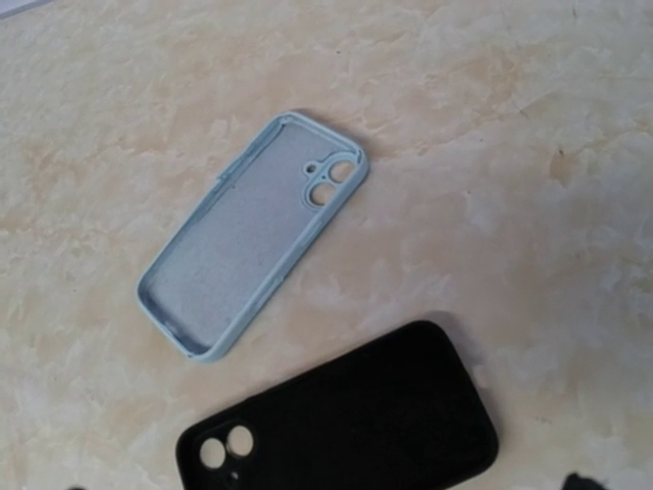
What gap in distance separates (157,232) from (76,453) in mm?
148

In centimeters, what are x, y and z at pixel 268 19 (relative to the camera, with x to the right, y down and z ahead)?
(-4.0, -17.1, 37.5)

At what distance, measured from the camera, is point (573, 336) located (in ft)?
0.740

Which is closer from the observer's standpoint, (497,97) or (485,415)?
(485,415)

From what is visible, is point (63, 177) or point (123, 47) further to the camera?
point (123, 47)

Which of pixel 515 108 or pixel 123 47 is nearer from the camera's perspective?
pixel 515 108

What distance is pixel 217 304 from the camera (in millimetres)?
292

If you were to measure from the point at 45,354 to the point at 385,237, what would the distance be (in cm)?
23.7

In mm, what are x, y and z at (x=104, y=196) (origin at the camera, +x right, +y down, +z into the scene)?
(-156, -35, 358)

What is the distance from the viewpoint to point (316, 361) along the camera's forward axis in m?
0.261

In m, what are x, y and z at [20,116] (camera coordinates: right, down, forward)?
(-0.282, -0.121, 0.441)

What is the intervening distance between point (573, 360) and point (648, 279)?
0.178 feet

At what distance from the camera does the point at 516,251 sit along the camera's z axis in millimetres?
250

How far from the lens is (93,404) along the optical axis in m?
0.294

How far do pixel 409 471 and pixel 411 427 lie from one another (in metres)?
0.020

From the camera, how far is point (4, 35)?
1.729ft

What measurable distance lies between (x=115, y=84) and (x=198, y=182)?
149 millimetres

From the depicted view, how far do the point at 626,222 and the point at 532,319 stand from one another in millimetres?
70

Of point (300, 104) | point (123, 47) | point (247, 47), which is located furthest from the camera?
point (123, 47)

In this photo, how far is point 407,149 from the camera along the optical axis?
0.292m

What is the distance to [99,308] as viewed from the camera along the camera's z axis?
1.050 feet

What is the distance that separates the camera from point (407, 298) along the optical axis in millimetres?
259

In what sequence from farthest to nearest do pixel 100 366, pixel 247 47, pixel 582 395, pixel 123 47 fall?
1. pixel 123 47
2. pixel 247 47
3. pixel 100 366
4. pixel 582 395
